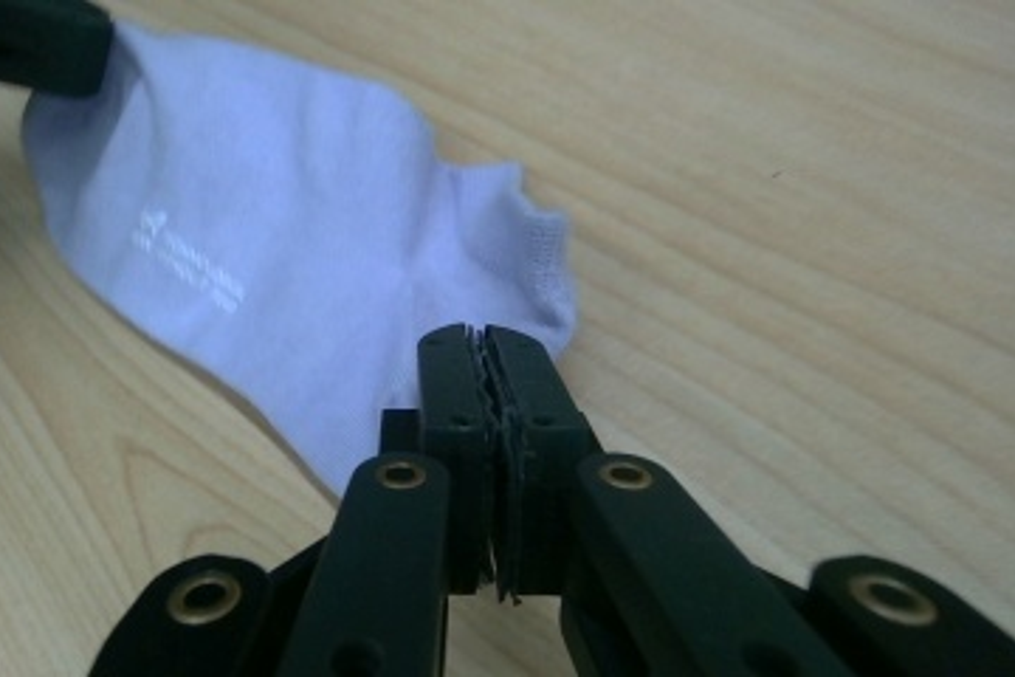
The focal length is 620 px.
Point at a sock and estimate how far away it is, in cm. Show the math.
Position in the image: (266, 221)
Edge pixels: (186, 357), (401, 99)
Size in the image = √((401 - 186)² + (357 - 99)²) = 336 px
True size ≈ 8.2 cm
Depth = focal length × true size / size in the image = 620 × 8.2 / 336 = 15.1 cm
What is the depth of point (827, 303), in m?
0.13
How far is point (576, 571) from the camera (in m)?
0.07
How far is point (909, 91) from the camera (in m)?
0.15
